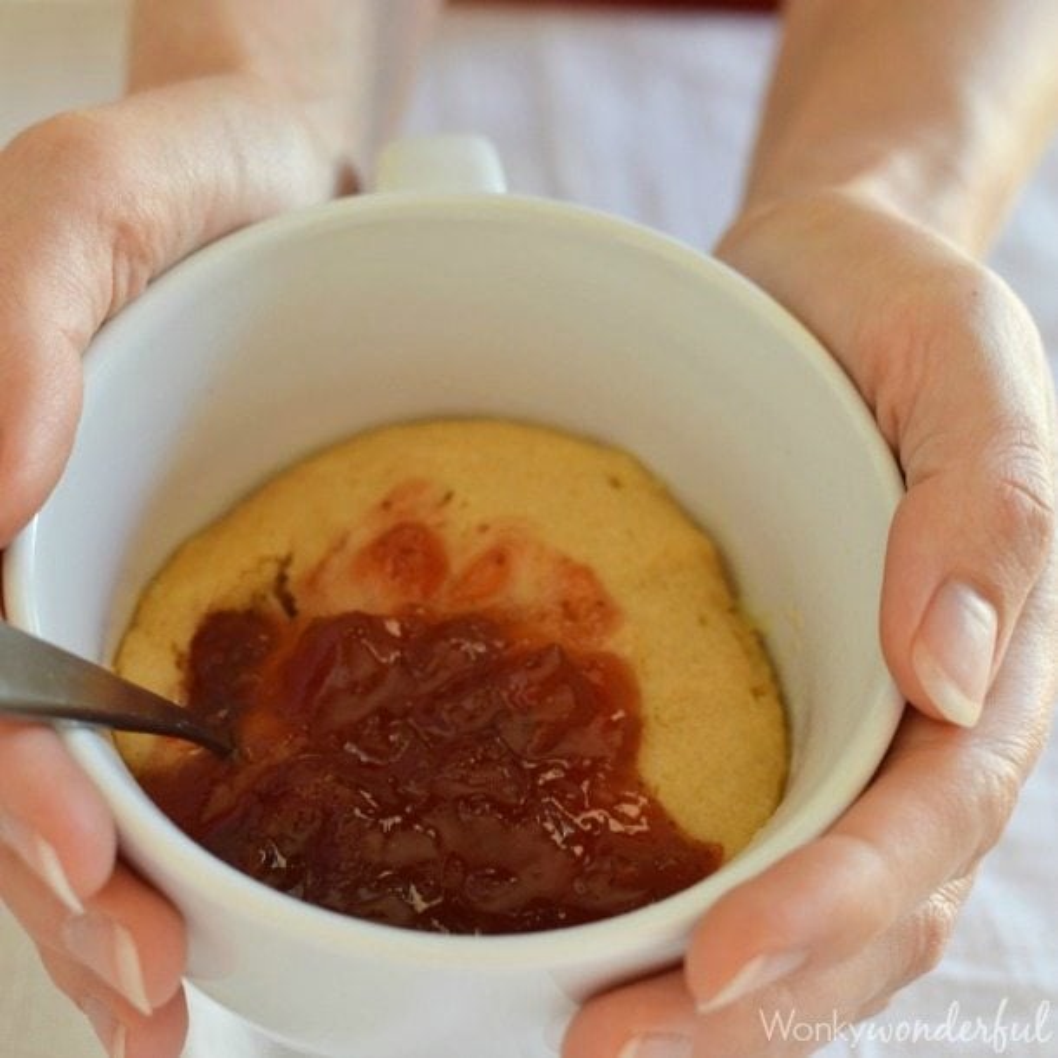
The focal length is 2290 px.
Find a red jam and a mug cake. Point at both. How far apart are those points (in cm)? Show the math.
Red jam: at (425, 757), depth ≈ 27.6 cm
Mug cake: at (460, 685), depth ≈ 28.3 cm
Gap across the image ≈ 0.9 cm
Depth gap = 28.3 - 27.6 = 0.7 cm
Total distance = √(gap across the image² + depth gap²) = √(0.9² + 0.7²) = 1.1 cm
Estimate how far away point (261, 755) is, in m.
0.278
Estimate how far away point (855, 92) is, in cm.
35.8
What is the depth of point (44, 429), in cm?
25.6
